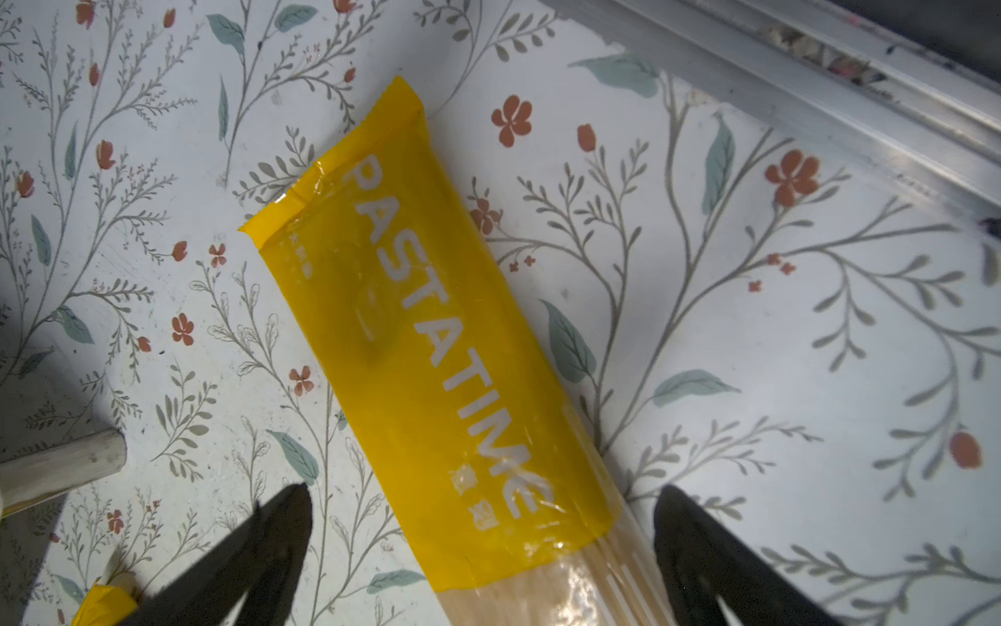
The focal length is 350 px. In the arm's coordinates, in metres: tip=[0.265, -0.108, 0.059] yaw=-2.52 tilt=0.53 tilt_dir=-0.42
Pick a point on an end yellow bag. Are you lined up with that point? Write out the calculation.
End yellow bag: at (498, 488)
Going straight down, the gripper lands at: (497, 466)
Error right in the image: about 0.001 m
Error up in the image: about -0.007 m
Image right, in the arm's axes = (cos(yaw), sin(yaw)) = (cos(-2.52), sin(-2.52)) = (-0.813, -0.582)
Image up, in the arm's axes = (-sin(yaw), cos(yaw)) = (0.582, -0.813)
Move = error right * image right + error up * image up = 0.001 * (-0.813, -0.582) + (-0.007) * (0.582, -0.813) = (-0.005, 0.005) m
New position = tip + move = (0.265, -0.108) + (-0.005, 0.005) = (0.260, -0.103) m
Distance to move = sqrt((-0.005)^2 + 0.005^2) = 0.007 m
Lined up (within 0.02 m)? 0.007 < 0.02, so yes
